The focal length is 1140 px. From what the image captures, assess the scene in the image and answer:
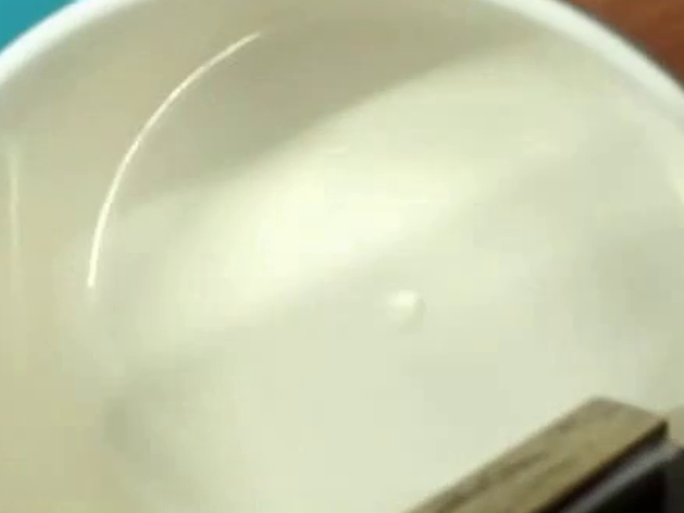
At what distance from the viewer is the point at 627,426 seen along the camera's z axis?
122 millimetres

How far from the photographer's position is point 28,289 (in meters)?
0.186

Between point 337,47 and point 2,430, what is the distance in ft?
0.251

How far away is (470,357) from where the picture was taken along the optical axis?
7.37 inches

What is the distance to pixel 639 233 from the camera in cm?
17.4

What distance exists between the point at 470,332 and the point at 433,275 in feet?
0.037

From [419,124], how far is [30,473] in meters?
0.080

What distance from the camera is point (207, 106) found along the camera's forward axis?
18.0 cm

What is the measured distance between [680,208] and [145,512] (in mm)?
99

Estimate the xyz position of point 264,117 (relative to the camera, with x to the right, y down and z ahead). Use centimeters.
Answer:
(-1.1, -2.1, 18.0)

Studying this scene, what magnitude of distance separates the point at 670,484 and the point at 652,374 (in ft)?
0.198

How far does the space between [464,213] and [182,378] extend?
54 mm

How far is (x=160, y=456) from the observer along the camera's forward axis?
0.196 m

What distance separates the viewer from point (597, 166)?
0.172 meters

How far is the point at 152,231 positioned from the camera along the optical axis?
0.190 m

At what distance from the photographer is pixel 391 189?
0.595 feet

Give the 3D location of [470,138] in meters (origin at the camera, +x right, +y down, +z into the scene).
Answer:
(0.020, -0.018, 0.175)

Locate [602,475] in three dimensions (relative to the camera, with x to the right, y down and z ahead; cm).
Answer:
(2.6, 2.2, 11.3)
